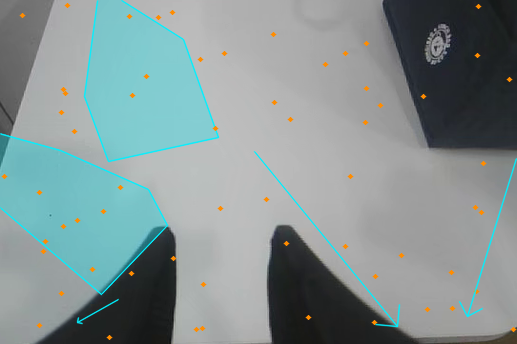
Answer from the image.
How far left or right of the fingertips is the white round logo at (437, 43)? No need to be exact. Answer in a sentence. The horizontal offset in the image from the tool tip to the white round logo at (437, 43) is 16 centimetres to the right.
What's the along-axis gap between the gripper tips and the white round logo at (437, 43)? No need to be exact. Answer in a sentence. Moving straight along its axis, the tool tip reaches the level of the white round logo at (437, 43) after 26 centimetres.
